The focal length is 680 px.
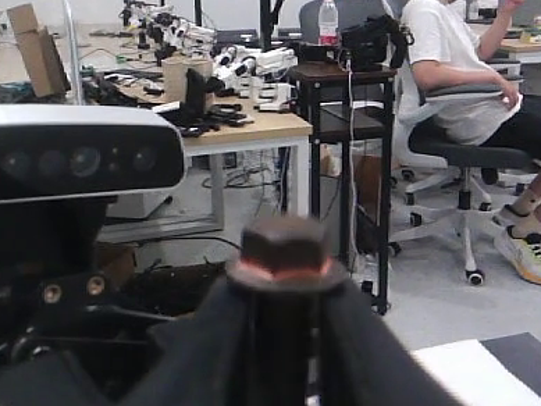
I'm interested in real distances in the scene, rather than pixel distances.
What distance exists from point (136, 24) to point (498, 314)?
7.766ft

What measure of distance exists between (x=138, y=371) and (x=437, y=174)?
306.1cm

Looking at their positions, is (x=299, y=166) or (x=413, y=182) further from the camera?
(x=413, y=182)

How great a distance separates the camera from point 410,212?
315.8 centimetres

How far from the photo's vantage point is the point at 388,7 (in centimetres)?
226.5

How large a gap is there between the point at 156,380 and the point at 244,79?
2057mm

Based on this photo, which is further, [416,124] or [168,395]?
[416,124]

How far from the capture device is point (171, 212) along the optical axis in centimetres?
337.9

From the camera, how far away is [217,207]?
329.4 centimetres

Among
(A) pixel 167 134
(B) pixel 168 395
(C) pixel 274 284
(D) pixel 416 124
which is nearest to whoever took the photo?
(B) pixel 168 395

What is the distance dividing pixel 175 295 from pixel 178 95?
2.115 feet

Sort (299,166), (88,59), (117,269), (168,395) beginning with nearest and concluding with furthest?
(168,395)
(299,166)
(117,269)
(88,59)

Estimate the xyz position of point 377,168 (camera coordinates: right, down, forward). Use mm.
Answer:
(430, -137, 2718)

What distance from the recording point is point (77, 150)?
0.681ft

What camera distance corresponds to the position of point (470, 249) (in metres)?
2.811

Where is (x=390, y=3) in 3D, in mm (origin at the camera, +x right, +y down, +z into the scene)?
(453, -754, 2512)

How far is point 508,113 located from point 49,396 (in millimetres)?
2557

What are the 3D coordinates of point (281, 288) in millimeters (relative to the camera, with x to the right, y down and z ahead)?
(2, 13, 108)

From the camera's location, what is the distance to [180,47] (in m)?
3.060

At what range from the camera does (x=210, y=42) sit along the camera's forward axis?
2888 millimetres

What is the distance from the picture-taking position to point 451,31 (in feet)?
7.866

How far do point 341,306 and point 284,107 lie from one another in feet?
6.551

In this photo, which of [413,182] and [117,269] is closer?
[117,269]
